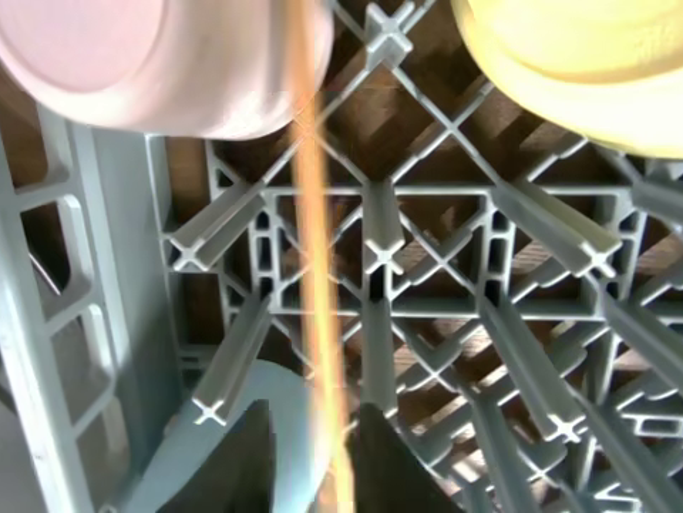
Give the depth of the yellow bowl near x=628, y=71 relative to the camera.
About 10.1 centimeters.

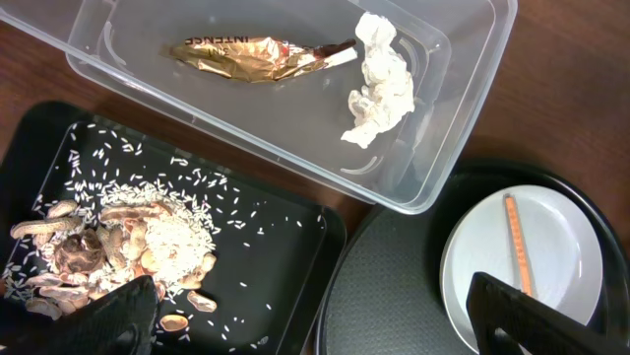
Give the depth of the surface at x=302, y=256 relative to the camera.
About 31.4 centimeters.

